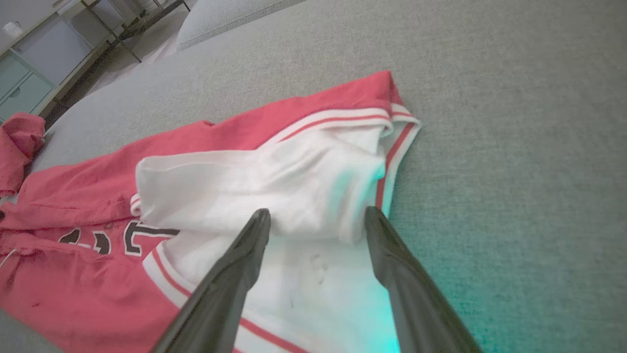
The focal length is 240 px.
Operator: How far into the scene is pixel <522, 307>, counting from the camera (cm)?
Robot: 9.0cm
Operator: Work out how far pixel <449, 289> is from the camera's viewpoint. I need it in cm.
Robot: 10.0cm
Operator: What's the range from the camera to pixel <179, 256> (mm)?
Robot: 137mm
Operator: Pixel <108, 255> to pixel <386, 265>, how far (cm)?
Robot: 19.7cm
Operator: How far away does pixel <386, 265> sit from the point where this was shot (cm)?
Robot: 8.1cm
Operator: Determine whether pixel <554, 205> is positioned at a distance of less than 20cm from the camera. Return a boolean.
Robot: true
